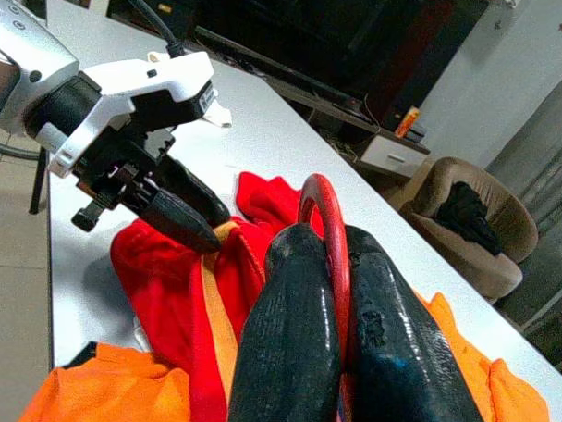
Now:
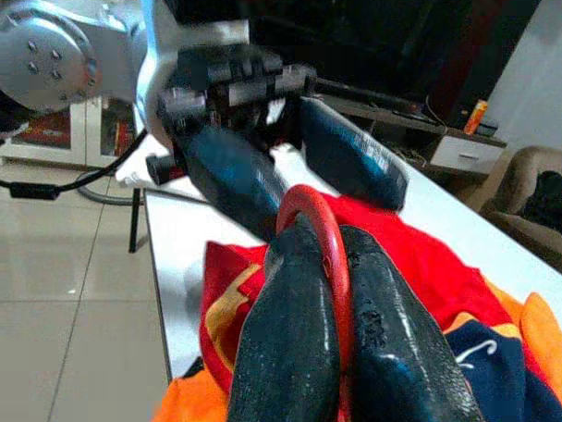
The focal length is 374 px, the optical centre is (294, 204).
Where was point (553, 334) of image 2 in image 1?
[451, 332]
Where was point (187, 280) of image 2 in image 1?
[89, 254]
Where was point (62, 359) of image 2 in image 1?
out of view
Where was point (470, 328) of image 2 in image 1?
hidden
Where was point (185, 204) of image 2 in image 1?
hidden
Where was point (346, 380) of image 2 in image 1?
on the gripper
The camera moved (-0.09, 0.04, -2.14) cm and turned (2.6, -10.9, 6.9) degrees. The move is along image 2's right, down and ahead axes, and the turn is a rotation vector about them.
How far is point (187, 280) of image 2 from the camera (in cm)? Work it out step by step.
In image 1: (89, 254)
Lens distortion: small
Corrected for the turn = (89, 254) rotated by (-2.6, 10.9, -6.9) degrees = (180, 285)
Shift in x = 180 − 187 = -7 px, too small to triangulate
Depth by eye ≈ 39.7 cm
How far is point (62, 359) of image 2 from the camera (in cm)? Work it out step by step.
In image 1: out of view, so can't triangulate
Depth by eye ≈ 95.5 cm
